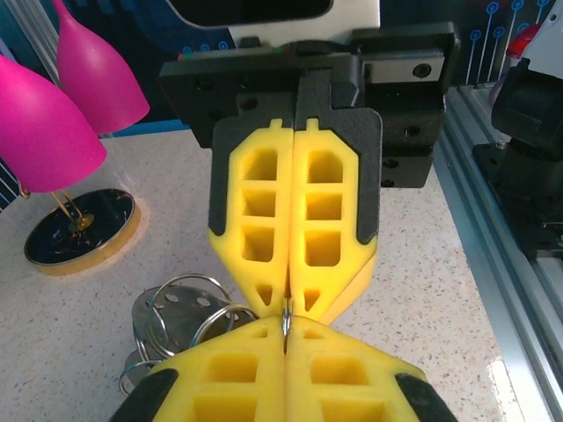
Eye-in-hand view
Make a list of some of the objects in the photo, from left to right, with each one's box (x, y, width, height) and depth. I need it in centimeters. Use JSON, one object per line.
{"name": "pink lamp", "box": [0, 55, 139, 220], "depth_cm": 29.9}
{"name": "pink lamp", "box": [52, 0, 98, 134], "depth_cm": 36.8}

